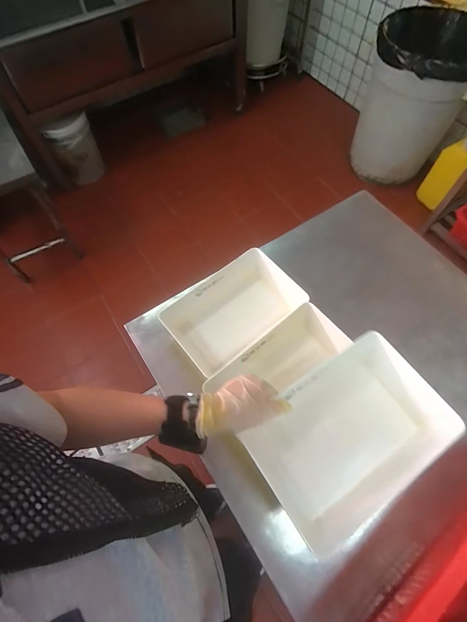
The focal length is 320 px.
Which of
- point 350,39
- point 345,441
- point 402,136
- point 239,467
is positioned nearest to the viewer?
point 345,441

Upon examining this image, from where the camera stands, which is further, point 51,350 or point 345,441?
point 51,350

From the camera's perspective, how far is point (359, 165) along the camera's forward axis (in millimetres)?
1970

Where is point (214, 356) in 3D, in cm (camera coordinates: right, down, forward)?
(-4.4, 10.2, 72.9)

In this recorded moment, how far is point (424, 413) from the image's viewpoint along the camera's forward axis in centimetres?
49.9

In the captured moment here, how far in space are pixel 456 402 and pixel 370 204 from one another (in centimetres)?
54.9

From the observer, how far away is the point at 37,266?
174.6 cm

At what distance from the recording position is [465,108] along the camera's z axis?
68.19 inches

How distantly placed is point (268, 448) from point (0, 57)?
2040 millimetres

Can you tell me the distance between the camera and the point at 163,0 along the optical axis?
1556 millimetres

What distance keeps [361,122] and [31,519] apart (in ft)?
7.002

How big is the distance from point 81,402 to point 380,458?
446mm

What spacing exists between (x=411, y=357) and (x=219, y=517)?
883 millimetres

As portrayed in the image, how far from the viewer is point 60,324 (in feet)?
6.188

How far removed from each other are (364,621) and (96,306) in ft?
5.732

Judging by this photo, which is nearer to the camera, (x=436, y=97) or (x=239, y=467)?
(x=239, y=467)

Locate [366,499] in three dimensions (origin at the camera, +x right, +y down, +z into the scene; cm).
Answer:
(19.5, 27.5, 47.2)

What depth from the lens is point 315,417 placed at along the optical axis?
0.539 metres

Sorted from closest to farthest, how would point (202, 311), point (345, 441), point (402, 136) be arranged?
point (345, 441) → point (202, 311) → point (402, 136)

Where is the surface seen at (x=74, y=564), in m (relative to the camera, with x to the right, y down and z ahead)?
(-0.114, 0.181, 0.231)

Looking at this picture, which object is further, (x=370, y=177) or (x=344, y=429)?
(x=370, y=177)

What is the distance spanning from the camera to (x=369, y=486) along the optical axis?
47.7 centimetres

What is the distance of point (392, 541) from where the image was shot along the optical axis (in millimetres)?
586
